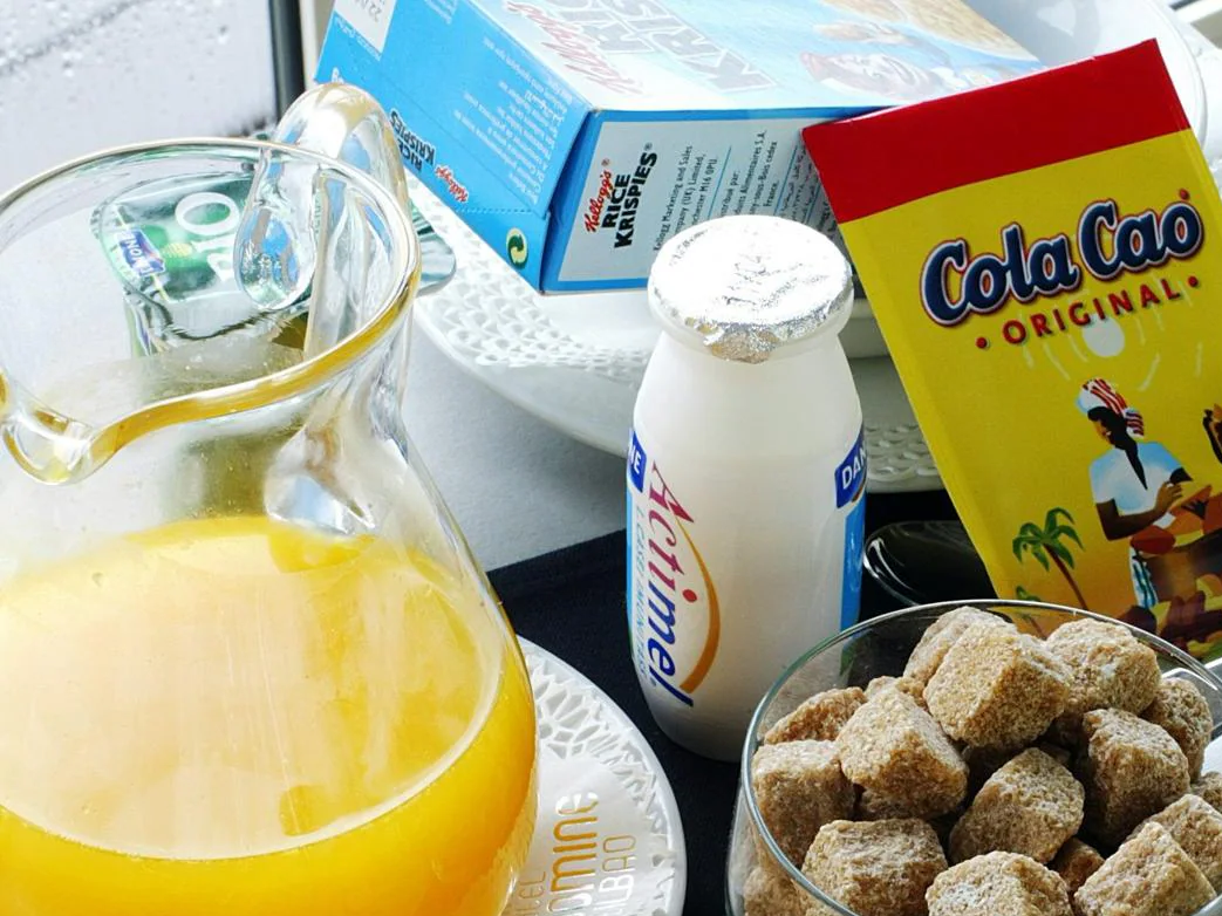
Question: Give me the depth of the white decorative plate @ (622, 330). I need it in inches.
Answer: The white decorative plate @ (622, 330) sits about 22.7 inches away.

Question: Quick one: is the small white yogurt drink bottle under 3 inches wide? Answer yes or no.
Answer: Yes

Question: Compute the norm of the vector from the foil bottle cap @ (750, 285) to the brown sugar cube @ (998, 915). I need it in inches.
Answer: Estimated: 4.7 inches.

